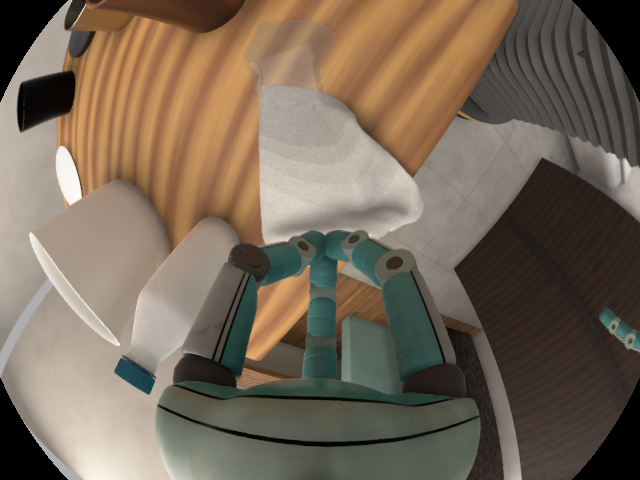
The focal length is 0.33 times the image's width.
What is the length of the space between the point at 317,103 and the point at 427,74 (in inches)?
5.04

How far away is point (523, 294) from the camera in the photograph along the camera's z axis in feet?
2.33

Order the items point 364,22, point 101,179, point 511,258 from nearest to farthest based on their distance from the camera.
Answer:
point 364,22 < point 101,179 < point 511,258

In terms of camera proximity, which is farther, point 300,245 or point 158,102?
point 158,102

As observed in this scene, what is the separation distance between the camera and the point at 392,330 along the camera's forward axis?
6.2 centimetres

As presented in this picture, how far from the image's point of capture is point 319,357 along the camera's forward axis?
0.10m

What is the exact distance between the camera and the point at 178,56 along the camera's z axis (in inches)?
5.70

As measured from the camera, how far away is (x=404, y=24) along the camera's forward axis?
0.12m

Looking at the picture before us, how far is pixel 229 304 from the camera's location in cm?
6.0

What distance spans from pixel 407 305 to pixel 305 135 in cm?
20.6

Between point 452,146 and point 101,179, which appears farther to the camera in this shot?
point 452,146

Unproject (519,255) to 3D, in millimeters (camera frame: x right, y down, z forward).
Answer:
(1145, 89, 815)

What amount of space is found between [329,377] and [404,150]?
22.8cm

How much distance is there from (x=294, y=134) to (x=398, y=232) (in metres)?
1.08

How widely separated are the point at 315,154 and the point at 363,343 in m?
1.57

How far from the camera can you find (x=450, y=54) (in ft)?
0.44

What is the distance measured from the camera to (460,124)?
780 mm

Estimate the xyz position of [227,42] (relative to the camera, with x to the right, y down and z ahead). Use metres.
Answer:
(-0.104, -0.221, 0.144)

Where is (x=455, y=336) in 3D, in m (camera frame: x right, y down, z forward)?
(1.397, 0.995, 1.689)

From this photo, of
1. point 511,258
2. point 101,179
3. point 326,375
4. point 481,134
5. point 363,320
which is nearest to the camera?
point 326,375

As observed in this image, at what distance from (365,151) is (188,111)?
0.727 ft

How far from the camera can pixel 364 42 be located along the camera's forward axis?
0.474 ft

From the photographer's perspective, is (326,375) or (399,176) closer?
(326,375)
